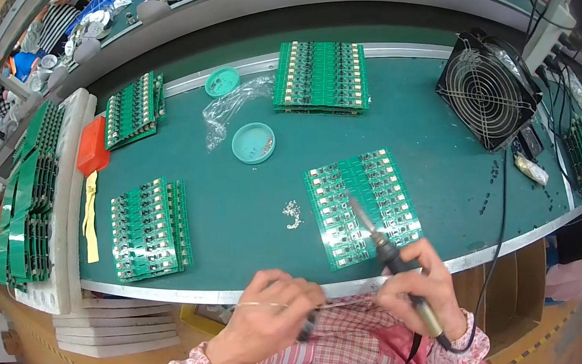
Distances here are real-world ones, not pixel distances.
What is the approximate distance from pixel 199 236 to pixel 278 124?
0.686ft

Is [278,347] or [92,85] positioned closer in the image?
[278,347]

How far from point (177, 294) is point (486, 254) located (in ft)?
1.549

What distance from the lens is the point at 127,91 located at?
40.8 cm

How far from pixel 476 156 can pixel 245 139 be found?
0.383 m

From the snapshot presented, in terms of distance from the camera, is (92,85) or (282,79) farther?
(92,85)

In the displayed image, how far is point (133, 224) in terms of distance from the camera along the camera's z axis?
1.032 feet

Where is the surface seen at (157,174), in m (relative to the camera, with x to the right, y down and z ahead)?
(-0.233, -0.016, 0.373)

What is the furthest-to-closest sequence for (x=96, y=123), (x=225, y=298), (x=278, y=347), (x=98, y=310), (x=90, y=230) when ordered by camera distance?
(x=98, y=310), (x=96, y=123), (x=90, y=230), (x=225, y=298), (x=278, y=347)

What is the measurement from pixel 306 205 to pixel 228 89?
0.833 feet

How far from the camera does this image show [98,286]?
0.319 m

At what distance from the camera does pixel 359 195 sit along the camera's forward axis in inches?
12.49

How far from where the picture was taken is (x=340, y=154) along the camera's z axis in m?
0.338

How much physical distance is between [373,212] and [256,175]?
0.173 meters

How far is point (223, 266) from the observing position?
0.311 metres

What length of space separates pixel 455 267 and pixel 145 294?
18.76 inches

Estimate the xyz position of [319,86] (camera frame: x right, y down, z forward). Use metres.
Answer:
(0.045, -0.146, 0.345)

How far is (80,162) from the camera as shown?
0.371 metres

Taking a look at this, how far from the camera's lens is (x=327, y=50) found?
0.367 m

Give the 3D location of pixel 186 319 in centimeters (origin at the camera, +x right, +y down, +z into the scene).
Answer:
(-44.2, 57.8, 82.5)

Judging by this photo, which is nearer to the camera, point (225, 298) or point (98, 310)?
point (225, 298)

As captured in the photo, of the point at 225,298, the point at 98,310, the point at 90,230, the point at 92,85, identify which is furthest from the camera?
the point at 98,310

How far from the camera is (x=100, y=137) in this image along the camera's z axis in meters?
0.391
